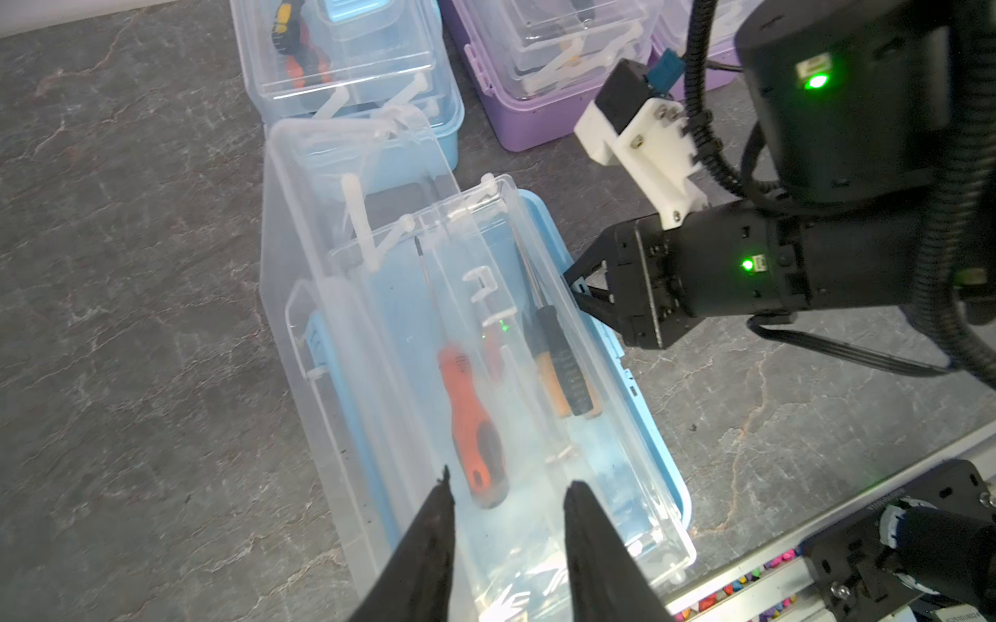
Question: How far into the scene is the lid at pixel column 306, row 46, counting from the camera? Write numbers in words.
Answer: three hundred eight millimetres

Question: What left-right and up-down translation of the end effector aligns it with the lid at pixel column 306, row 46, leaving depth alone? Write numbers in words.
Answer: one hundred seventy-one millimetres left; one hundred forty-two millimetres up

